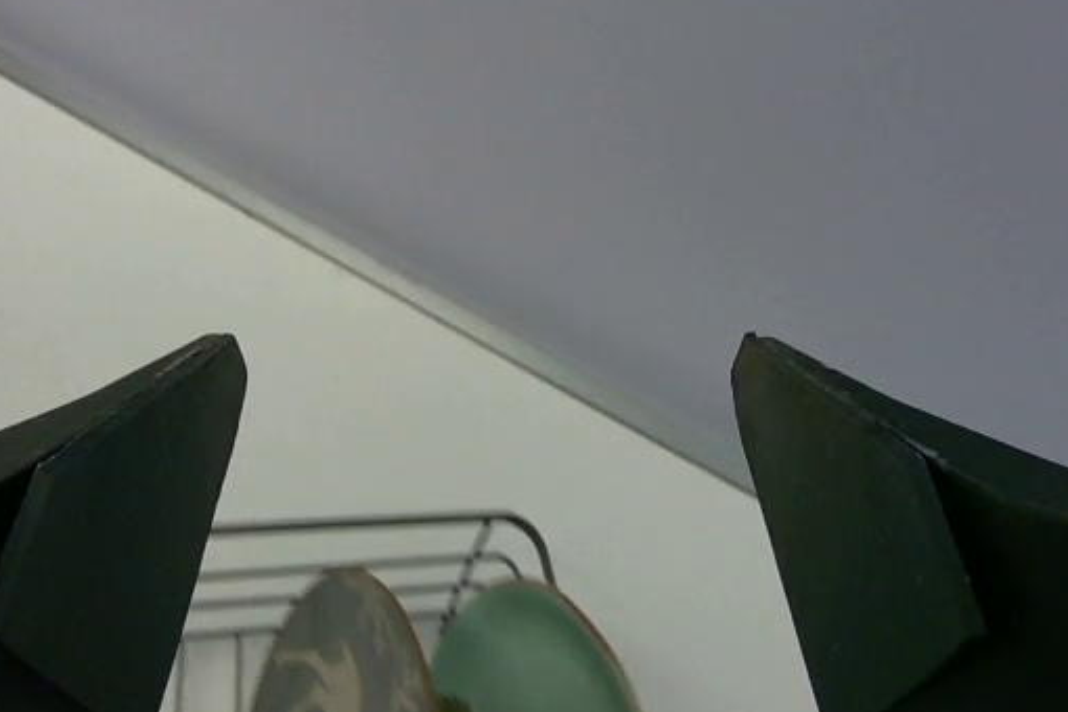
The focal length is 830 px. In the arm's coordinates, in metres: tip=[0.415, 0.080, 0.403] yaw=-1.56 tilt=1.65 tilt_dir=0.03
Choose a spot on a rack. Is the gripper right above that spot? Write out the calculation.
Rack: at (436, 560)
Spot straight below the gripper: below the picture
Error right in the picture: about 0.074 m
Error up in the picture: about 0.142 m
Picture right, in the arm's axes = (cos(yaw), sin(yaw)) = (cos(-1.56), sin(-1.56)) = (0.011, -1.000)
Picture up, in the arm's axes = (-sin(yaw), cos(yaw)) = (1.000, 0.011)
Move = error right * picture right + error up * picture up = 0.074 * (0.011, -1.000) + 0.142 * (1.000, 0.011) = (0.143, -0.072) m
New position = tip + move = (0.415, 0.080) + (0.143, -0.072) = (0.558, 0.008) m
Length of the move = sqrt(0.143^2 + (-0.072)^2) = 0.160 m
Lined up (within 0.02 m)? 0.160 >= 0.02, so no
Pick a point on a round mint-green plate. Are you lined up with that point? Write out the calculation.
Round mint-green plate: at (539, 679)
Spot straight below the gripper: below the picture
Error right in the picture: about 0.098 m
Error up in the picture: about 0.034 m
Picture right, in the arm's axes = (cos(yaw), sin(yaw)) = (cos(-1.56), sin(-1.56)) = (0.011, -1.000)
Picture up, in the arm's axes = (-sin(yaw), cos(yaw)) = (1.000, 0.011)
Move = error right * picture right + error up * picture up = 0.098 * (0.011, -1.000) + 0.034 * (1.000, 0.011) = (0.035, -0.098) m
New position = tip + move = (0.415, 0.080) + (0.035, -0.098) = (0.450, -0.018) m
Length of the move = sqrt(0.035^2 + (-0.098)^2) = 0.104 m
Lined up (within 0.02 m)? 0.104 >= 0.02, so no
